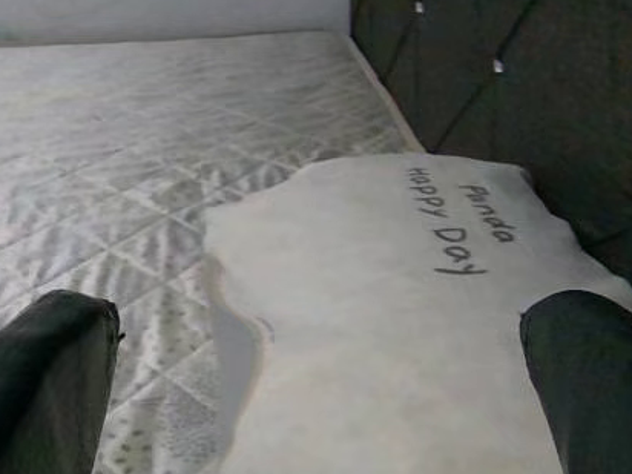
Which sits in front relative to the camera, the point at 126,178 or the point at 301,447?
point at 301,447

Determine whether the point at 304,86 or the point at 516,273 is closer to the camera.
point at 516,273

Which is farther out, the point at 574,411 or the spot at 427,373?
spot at 427,373

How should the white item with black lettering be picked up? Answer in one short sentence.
Pinch it gently by an edge and lift slowly so it doesn't snag on the bedding.

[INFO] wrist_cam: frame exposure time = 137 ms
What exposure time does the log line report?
137 ms

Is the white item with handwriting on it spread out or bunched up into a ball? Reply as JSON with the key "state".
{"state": "spread out"}

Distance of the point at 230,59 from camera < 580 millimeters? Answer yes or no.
no

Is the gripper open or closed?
It is open.

